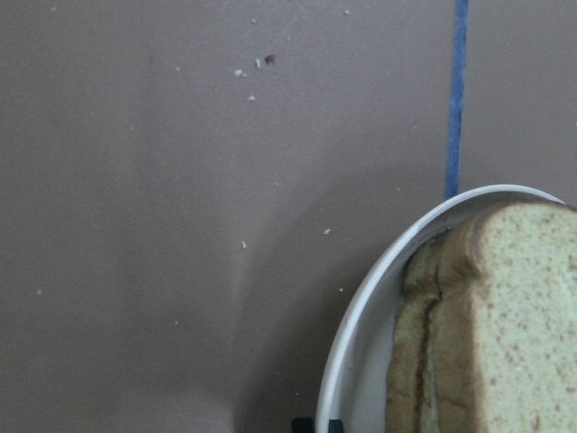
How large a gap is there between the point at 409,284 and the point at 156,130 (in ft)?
0.383

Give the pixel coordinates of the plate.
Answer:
[361, 306]

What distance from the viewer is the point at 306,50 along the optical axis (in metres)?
0.189

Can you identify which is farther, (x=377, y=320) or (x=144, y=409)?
(x=377, y=320)

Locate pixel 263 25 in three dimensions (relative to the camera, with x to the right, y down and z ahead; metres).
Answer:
(-0.011, -0.083, 0.181)

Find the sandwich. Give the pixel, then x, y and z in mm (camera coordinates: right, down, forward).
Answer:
(514,334), at (72, 37, 134)

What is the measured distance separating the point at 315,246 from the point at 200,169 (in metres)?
0.061

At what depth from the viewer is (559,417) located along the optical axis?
0.433ft

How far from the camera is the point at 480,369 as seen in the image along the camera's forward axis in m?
0.128

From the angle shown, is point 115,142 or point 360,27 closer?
point 115,142

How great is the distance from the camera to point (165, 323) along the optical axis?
157 mm

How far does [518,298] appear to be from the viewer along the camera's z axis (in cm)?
13.7

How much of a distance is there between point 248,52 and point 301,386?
144 mm

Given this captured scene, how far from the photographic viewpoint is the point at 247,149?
0.573 ft

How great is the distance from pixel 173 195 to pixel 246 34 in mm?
75

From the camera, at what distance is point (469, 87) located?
0.773 feet

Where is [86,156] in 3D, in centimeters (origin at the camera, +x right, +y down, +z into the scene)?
(-7.2, -2.2, 14.8)

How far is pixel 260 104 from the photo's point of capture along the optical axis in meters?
0.178

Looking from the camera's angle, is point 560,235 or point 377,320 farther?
point 377,320
